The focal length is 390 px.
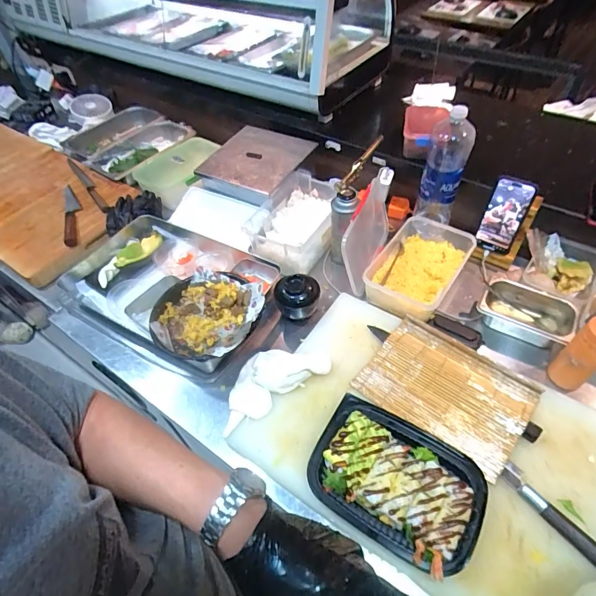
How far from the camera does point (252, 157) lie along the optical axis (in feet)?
3.330

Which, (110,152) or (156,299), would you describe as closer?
(156,299)

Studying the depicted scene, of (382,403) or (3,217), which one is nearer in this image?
(382,403)

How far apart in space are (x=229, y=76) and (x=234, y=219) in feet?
1.315

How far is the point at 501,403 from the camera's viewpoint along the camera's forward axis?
0.654 metres

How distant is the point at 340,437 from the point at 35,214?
963mm

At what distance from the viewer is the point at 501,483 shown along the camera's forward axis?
23.24 inches

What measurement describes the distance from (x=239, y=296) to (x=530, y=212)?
0.612 meters

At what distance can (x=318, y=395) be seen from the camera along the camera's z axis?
0.710 meters

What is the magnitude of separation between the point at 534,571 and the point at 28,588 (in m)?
0.611

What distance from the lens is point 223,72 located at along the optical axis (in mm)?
1080

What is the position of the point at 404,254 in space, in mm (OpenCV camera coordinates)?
(239, -98, 879)

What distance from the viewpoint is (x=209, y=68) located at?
43.16 inches

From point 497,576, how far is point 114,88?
5.381ft

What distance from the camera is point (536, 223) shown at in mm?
809

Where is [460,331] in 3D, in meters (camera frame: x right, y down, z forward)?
(0.320, 0.066, 0.770)

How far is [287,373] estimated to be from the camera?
711 millimetres

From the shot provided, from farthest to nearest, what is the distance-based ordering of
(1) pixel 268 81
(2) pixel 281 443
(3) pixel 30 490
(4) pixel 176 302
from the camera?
(1) pixel 268 81
(4) pixel 176 302
(2) pixel 281 443
(3) pixel 30 490

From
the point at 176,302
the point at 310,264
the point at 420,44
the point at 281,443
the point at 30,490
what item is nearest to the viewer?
the point at 30,490

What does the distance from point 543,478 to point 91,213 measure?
3.712 feet

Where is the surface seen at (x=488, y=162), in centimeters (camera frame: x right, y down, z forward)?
(43.0, -30.5, 87.9)

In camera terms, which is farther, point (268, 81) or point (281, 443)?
point (268, 81)

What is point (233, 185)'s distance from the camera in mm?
966
